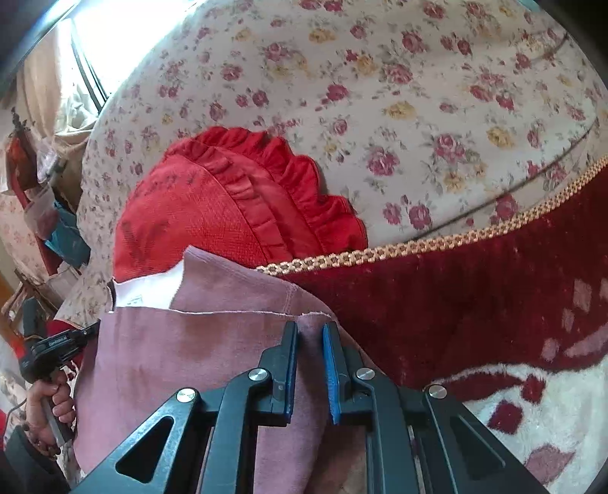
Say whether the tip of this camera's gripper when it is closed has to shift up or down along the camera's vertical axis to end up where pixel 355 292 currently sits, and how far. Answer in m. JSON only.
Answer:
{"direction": "up", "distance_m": 0.022}

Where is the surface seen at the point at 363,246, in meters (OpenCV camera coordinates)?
(0.049, -0.019, 0.195)

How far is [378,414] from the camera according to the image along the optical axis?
0.06 metres

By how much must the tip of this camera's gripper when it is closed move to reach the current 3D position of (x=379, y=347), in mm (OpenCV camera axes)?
(46, 13, 9)

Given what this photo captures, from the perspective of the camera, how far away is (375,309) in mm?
144

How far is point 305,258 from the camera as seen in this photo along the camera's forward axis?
6.14 inches

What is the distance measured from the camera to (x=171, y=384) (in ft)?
0.41

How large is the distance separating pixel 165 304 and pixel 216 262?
59mm

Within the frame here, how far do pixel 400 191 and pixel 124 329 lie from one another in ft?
0.89

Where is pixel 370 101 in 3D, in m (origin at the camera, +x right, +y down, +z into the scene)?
(0.065, -0.169, 0.185)

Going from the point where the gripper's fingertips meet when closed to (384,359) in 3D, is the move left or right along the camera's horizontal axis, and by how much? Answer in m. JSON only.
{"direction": "right", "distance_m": 0.049}

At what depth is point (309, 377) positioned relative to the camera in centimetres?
10.6

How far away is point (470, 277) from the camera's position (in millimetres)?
139

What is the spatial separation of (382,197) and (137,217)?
24.6cm

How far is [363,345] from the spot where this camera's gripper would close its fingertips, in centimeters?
3.8

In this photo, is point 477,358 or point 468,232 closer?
point 477,358

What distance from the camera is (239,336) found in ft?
0.41

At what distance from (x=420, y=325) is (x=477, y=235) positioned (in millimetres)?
88

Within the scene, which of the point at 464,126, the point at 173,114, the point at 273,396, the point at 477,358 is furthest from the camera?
the point at 173,114

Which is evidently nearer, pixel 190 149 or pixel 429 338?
pixel 429 338

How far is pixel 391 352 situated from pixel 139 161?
1.529 ft

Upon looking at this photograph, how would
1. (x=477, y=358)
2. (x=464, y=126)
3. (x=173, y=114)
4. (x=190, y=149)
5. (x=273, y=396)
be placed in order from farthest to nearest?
(x=173, y=114), (x=190, y=149), (x=464, y=126), (x=477, y=358), (x=273, y=396)

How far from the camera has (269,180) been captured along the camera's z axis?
0.19 m

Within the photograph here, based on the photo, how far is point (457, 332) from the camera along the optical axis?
0.13 meters

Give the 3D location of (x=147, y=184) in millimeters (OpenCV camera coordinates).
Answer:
(-184, -99, 213)

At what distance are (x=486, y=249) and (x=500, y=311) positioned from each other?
4.7 centimetres

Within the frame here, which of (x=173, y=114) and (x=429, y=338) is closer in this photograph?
(x=429, y=338)
